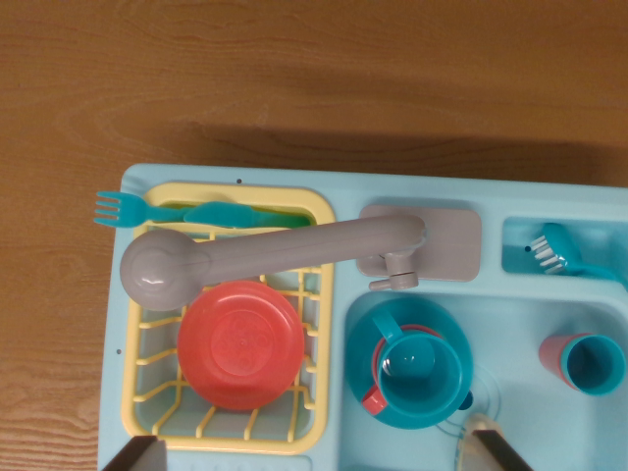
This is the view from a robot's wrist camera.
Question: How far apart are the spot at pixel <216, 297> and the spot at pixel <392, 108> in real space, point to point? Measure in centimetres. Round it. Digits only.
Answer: 23

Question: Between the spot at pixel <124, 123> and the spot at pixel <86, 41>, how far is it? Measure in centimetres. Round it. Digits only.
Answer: 8

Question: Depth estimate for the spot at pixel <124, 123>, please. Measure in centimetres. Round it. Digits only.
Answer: 54

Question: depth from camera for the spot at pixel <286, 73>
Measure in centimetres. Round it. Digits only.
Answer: 53

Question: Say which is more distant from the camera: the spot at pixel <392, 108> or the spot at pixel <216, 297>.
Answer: spot at pixel <392, 108>

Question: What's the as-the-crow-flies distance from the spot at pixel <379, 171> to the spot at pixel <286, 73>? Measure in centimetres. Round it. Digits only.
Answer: 12

